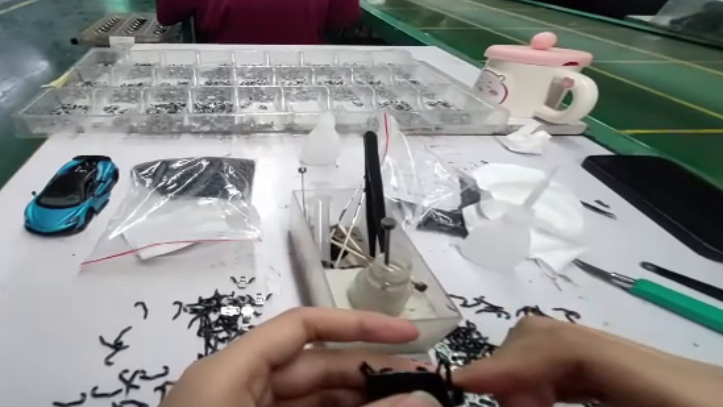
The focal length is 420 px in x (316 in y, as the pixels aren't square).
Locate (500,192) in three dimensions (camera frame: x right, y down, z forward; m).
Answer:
(0.096, -0.012, 0.337)

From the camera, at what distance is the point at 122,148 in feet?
1.214

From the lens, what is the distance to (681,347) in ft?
0.977

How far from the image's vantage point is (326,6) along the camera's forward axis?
1.051 m

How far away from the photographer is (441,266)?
31.3 cm

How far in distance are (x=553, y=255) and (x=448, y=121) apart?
244mm

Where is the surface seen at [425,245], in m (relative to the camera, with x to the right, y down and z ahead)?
(0.042, 0.039, 0.327)

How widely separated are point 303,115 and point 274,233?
207mm

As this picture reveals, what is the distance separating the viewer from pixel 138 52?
1.920 feet

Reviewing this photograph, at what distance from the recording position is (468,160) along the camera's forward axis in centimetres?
46.2

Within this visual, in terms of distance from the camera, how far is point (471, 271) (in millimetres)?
313

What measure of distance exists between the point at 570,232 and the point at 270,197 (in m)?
0.221

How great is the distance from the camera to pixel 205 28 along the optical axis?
3.397ft

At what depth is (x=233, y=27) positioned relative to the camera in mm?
1014

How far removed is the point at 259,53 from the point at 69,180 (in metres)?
0.458

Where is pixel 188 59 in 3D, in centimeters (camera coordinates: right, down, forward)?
(-26.0, -29.0, 57.8)

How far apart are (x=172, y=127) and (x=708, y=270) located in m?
0.460

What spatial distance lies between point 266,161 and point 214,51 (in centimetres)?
36.3
